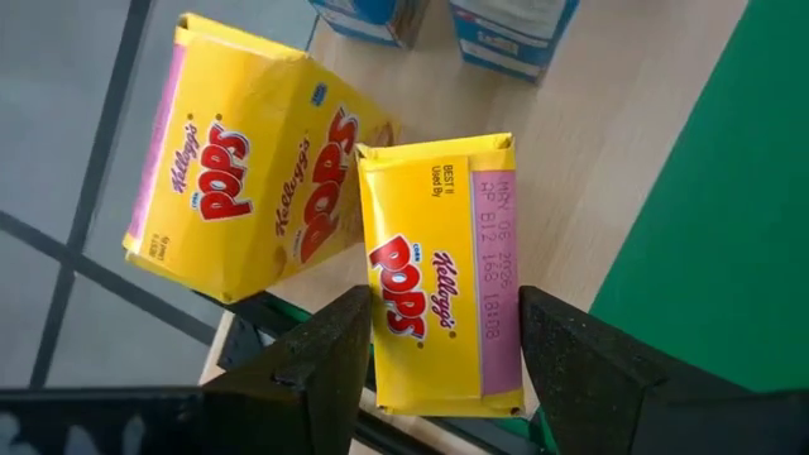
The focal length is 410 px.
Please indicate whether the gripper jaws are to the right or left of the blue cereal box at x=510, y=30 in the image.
Left
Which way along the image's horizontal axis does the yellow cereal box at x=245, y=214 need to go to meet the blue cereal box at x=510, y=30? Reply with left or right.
Right
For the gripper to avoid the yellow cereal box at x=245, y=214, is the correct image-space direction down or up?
Down
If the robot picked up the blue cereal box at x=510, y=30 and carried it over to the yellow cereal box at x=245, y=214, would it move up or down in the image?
Down
